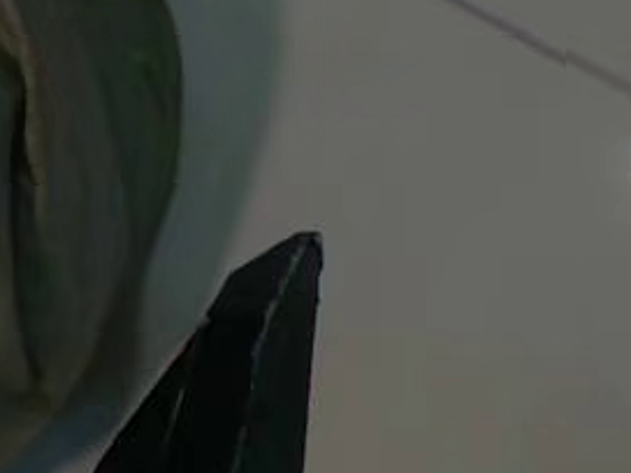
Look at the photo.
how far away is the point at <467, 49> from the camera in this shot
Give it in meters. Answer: roughly 0.754 meters
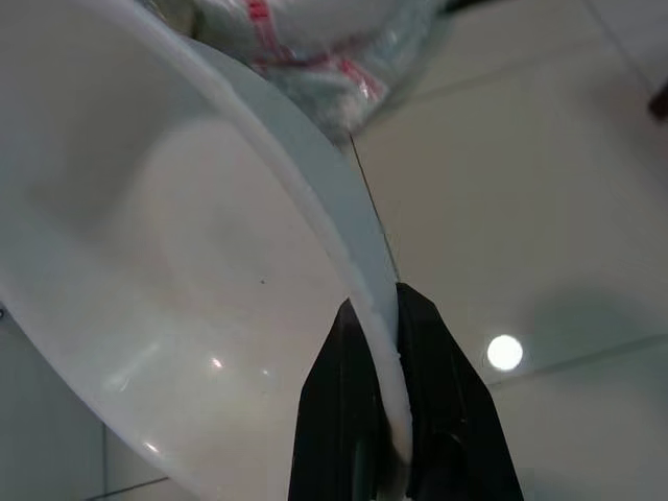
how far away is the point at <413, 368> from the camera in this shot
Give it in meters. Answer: roughly 0.069 meters
